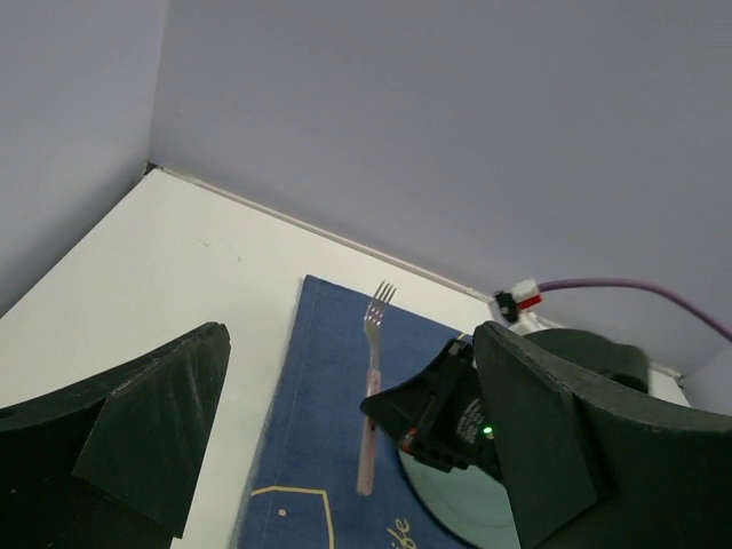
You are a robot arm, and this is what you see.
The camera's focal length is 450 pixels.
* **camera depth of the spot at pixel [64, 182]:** 20.1 inches
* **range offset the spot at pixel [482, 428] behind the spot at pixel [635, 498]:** 9.9 inches
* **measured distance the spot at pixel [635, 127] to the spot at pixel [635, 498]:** 29.4 inches
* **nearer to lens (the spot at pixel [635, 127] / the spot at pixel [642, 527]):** the spot at pixel [642, 527]
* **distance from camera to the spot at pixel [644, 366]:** 9.6 inches
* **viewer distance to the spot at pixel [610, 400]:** 3.2 inches
